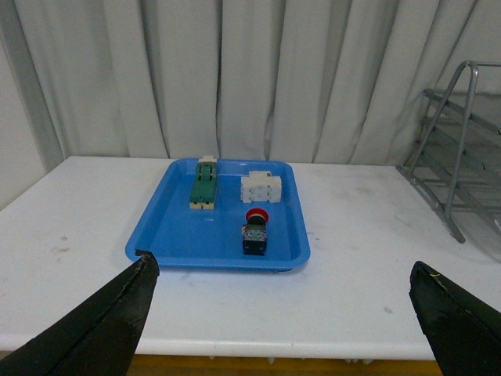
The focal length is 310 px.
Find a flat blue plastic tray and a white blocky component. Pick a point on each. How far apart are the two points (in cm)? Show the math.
Flat blue plastic tray: pixel (168, 226), depth ≈ 53.3 cm
White blocky component: pixel (260, 186), depth ≈ 58.5 cm
Difference in the image plane ≈ 17.2 cm
Depth difference = 58.5 - 53.3 = 5.2 cm
Total distance = √(difference in the image plane² + depth difference²) = √(17.2² + 5.2²) = 18.0 cm
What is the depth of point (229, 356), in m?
0.357
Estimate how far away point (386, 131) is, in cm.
68.9
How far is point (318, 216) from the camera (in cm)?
57.3
